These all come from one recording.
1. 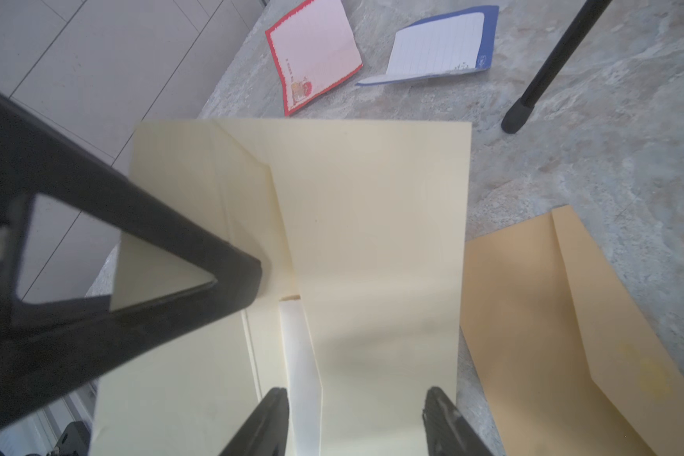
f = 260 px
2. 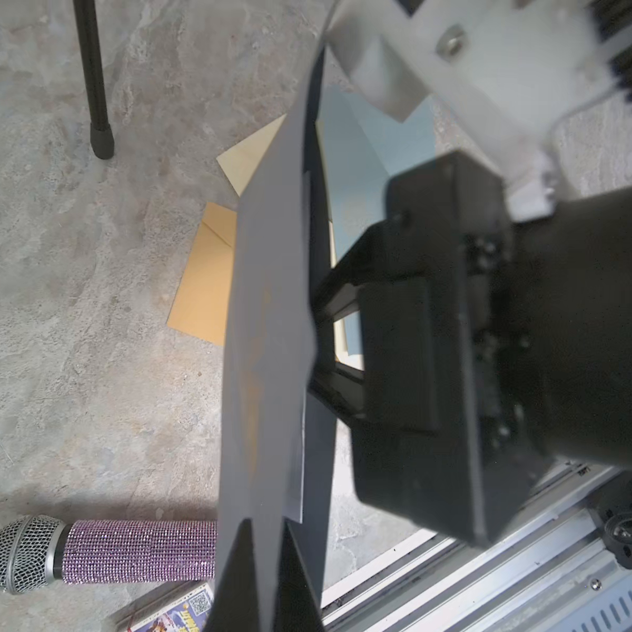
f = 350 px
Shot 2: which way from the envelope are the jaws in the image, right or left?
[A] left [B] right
B

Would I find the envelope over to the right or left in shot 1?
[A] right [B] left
A

